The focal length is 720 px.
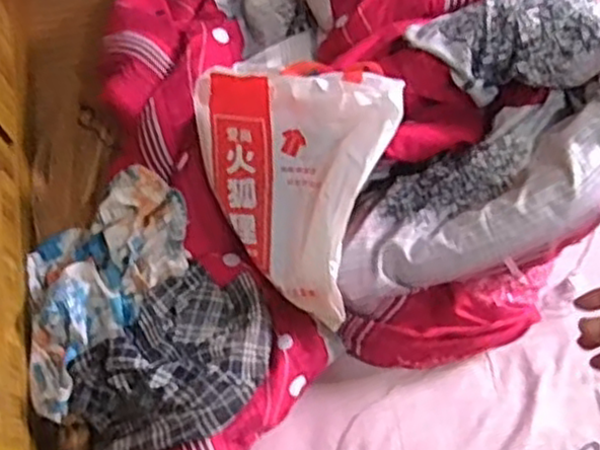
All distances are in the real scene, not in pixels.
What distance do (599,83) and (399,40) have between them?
11.31 inches

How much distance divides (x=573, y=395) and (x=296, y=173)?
57.8 centimetres

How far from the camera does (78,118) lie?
4.463ft

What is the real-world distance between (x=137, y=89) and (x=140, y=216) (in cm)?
22.2

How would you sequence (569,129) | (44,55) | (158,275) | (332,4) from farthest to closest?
(44,55), (332,4), (158,275), (569,129)

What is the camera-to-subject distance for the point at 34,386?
1115mm

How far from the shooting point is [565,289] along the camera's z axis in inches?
48.93

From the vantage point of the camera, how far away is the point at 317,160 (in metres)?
1.052

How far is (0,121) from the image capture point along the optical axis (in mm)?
1195

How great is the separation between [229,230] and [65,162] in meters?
0.371

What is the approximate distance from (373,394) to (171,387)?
34.0 centimetres

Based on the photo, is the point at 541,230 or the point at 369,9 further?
the point at 369,9

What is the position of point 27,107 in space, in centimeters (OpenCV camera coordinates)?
(-50.5, -21.7, 133.5)

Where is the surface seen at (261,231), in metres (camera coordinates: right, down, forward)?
(-0.058, 0.010, 1.104)

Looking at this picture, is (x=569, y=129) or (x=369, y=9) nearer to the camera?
(x=569, y=129)

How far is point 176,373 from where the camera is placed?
1.039 metres

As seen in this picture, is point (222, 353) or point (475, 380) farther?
point (475, 380)

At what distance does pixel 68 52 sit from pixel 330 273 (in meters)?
0.739

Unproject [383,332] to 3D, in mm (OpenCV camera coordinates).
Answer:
(127, 163, 1093)

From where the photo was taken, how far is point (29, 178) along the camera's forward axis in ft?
4.145

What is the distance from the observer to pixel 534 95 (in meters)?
1.051

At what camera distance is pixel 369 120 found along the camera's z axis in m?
0.968

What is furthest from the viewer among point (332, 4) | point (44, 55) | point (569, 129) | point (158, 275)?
point (44, 55)
